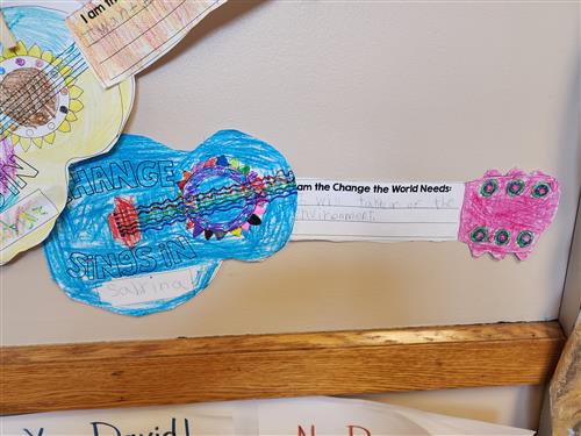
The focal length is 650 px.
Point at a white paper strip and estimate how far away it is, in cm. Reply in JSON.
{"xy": [378, 211], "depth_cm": 62.7}
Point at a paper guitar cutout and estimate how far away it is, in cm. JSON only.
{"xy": [434, 211], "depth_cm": 62.9}
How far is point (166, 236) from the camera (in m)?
0.618
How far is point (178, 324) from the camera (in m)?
0.653
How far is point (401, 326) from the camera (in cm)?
67.2
